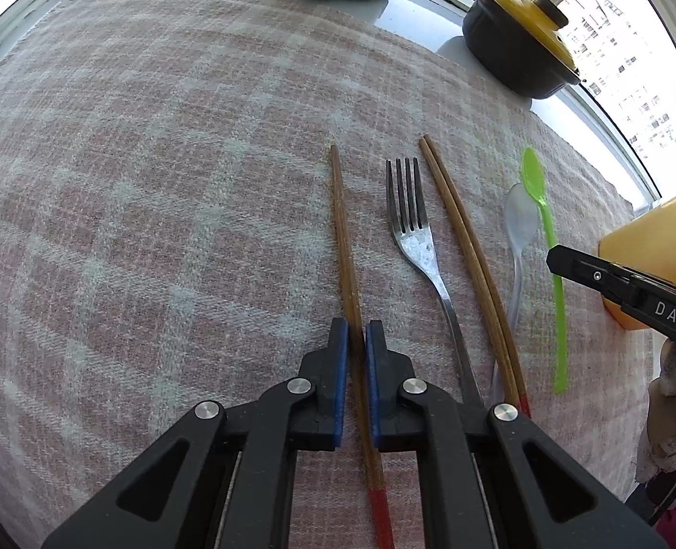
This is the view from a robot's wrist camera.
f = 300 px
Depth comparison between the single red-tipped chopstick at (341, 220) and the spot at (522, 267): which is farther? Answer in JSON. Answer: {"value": "spot at (522, 267)"}
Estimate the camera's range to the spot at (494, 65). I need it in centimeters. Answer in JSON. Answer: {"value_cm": 23.5}
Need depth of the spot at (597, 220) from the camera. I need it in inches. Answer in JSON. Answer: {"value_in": 9.6}
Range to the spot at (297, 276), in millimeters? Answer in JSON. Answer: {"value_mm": 129}
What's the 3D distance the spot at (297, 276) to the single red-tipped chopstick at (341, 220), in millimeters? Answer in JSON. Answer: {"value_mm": 35}
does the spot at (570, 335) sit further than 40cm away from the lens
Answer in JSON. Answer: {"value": false}
